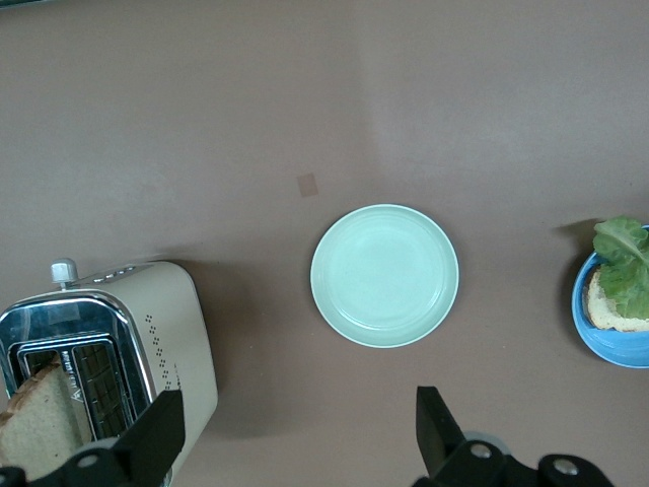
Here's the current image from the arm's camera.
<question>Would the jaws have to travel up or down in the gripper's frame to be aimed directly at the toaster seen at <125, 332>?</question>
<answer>down</answer>
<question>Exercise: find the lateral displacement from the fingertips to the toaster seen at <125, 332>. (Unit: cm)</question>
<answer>left by 19.4 centimetres</answer>
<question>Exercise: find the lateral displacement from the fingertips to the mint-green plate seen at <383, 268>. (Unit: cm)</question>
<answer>right by 8.7 centimetres</answer>
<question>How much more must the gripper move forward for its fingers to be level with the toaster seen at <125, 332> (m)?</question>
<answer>0.225 metres</answer>
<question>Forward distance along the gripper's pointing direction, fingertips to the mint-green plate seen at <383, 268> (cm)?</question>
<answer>38.3 centimetres</answer>
